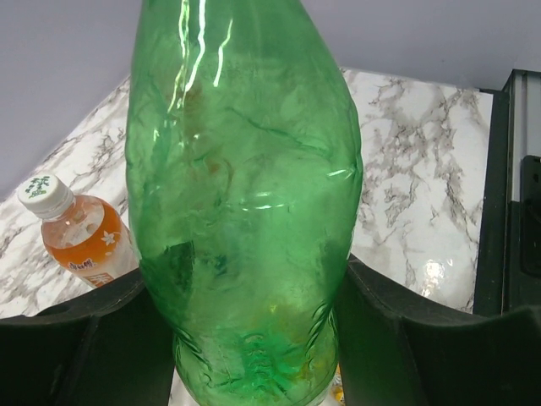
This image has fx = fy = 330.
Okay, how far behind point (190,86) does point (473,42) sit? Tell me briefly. Something like 51.4 centimetres.
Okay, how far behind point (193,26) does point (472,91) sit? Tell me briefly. Something like 52.4 centimetres.
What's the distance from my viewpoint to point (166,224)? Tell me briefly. Roughly 7.8 centimetres.
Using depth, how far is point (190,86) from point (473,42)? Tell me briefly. Roughly 69.1 centimetres in a straight line.
